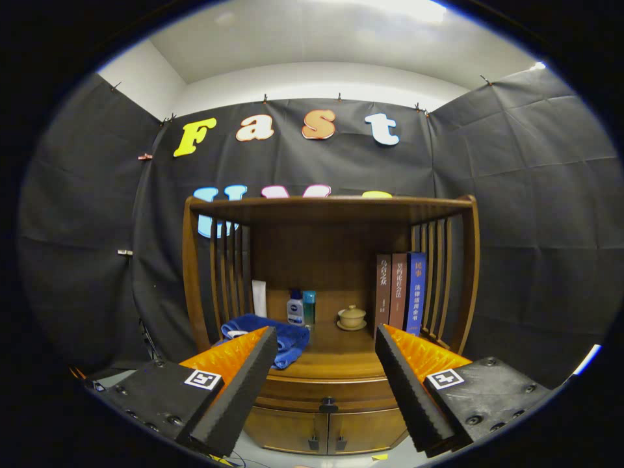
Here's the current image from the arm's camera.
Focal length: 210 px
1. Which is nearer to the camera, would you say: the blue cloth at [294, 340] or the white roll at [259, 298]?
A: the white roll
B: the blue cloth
B
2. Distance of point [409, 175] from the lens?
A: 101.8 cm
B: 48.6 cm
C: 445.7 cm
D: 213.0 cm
A
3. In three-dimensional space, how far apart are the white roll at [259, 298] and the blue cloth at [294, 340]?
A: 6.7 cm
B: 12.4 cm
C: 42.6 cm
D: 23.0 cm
D
